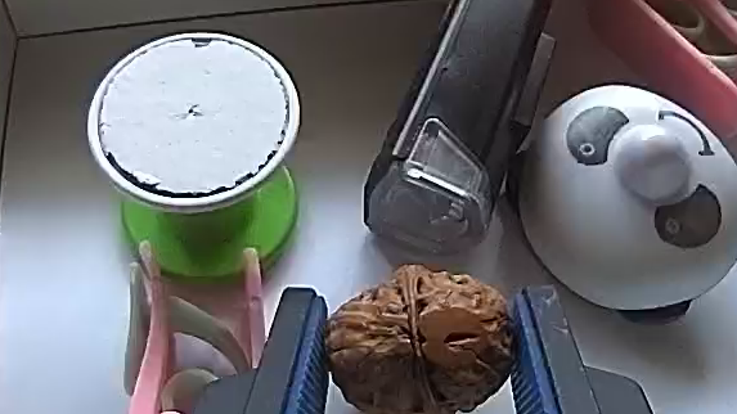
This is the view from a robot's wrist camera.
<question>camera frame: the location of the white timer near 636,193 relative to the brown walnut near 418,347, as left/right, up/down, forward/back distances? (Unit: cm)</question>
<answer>3.8 centimetres to the right, then 1.7 centimetres up, then 3.3 centimetres forward</answer>
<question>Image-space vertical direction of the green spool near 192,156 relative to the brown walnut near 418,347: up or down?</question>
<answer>up</answer>
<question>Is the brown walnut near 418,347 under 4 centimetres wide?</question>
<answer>yes</answer>
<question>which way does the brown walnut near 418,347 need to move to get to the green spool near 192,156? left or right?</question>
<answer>left</answer>
